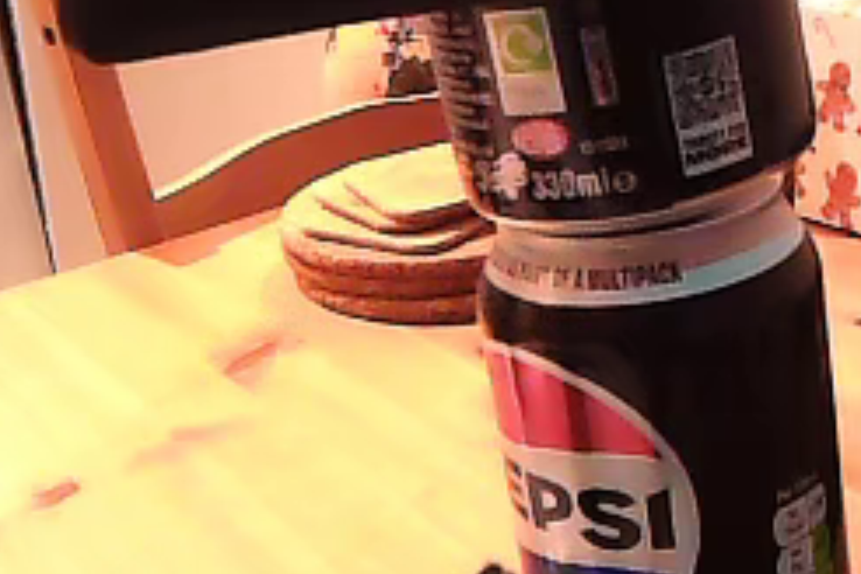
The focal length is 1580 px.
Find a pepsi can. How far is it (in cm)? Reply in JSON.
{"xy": [656, 358], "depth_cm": 26.9}
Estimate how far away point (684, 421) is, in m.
0.273
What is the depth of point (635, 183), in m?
0.261
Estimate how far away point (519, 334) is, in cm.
28.0
